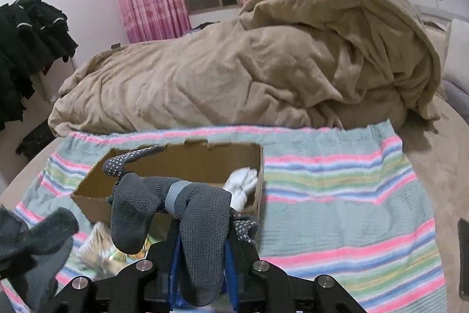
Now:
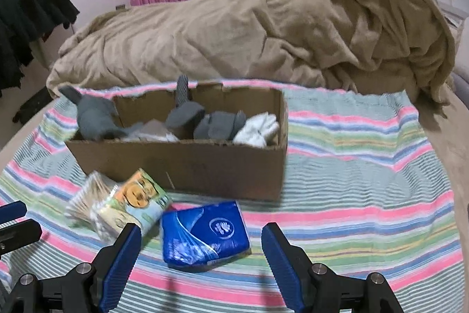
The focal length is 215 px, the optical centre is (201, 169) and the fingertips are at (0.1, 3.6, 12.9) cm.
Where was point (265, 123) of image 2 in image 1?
[247, 178]
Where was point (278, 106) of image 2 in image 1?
[258, 160]
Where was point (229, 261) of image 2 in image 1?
[218, 300]
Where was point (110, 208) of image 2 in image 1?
[112, 260]
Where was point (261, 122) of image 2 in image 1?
[243, 178]
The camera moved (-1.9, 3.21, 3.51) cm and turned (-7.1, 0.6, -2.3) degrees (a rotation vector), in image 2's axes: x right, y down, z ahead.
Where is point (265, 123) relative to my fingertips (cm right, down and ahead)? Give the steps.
Same point in image 1: (247, 178)
Lens distortion: too large to triangulate
Depth by eye ≈ 22.9 cm
Right of the camera ≈ 7.2 cm
Down from the camera ≈ -5.1 cm
From the fingertips = (right, down, depth) − fingertips = (7.2, -5.1, 22.9) − (0.1, 3.6, 12.9) = (7.1, -8.7, 10.0) cm
Between the fingers? no
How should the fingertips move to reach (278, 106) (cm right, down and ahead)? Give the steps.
Same point in image 1: (258, 160)
Lens distortion: too large to triangulate
Depth by eye ≈ 24.6 cm
Right of the camera ≈ 9.6 cm
Down from the camera ≈ -7.8 cm
From the fingertips = (right, down, depth) − fingertips = (9.6, -7.8, 24.6) − (0.1, 3.6, 12.9) = (9.5, -11.4, 11.7) cm
Between the fingers? no
